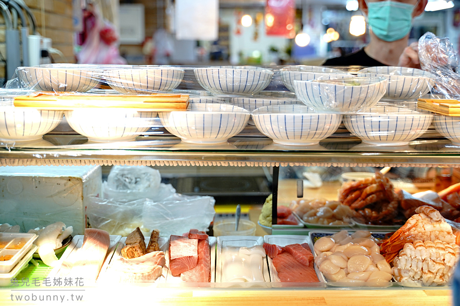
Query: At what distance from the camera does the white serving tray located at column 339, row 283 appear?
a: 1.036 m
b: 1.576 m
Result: a
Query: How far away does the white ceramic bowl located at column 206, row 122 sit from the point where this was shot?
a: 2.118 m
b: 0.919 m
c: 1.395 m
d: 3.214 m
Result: b
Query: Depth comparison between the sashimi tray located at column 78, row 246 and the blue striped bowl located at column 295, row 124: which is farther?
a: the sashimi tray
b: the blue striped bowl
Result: a
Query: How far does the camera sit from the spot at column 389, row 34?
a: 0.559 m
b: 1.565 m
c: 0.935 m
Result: b
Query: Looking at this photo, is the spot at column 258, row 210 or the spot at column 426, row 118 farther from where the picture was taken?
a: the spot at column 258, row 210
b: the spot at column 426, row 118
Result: a
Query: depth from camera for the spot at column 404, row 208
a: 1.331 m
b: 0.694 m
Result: a
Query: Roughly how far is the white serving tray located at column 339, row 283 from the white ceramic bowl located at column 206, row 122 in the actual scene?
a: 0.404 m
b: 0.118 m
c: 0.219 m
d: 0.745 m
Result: a
